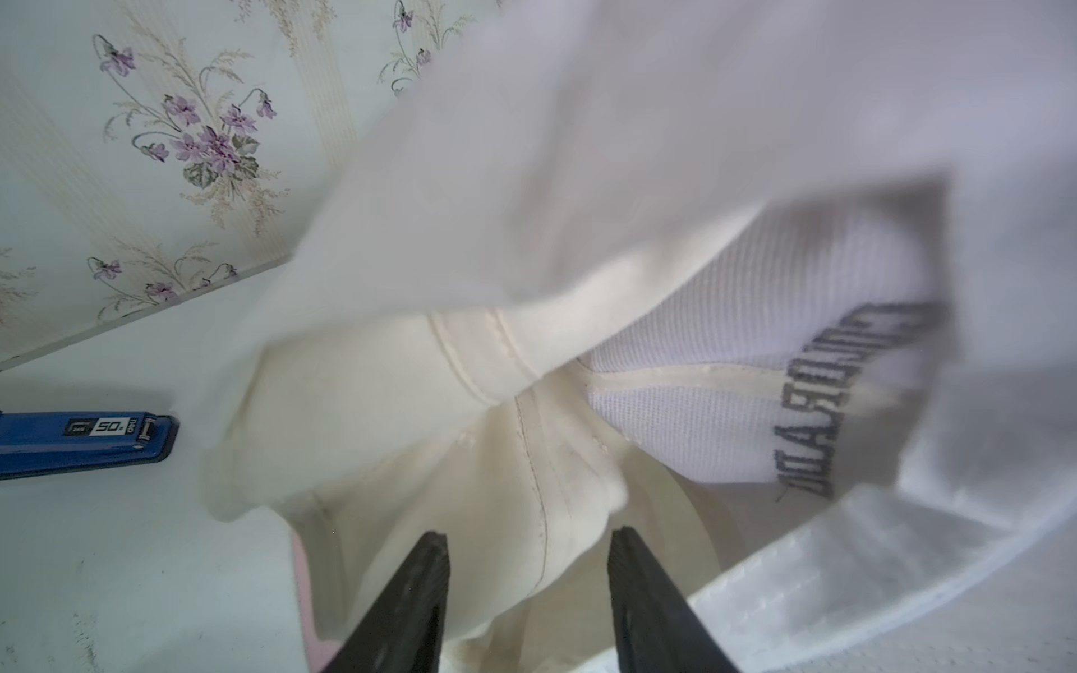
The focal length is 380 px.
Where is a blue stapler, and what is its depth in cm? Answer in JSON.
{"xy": [132, 440], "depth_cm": 29.5}
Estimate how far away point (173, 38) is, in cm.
29.8
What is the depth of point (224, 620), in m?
0.274
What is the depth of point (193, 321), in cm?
38.6
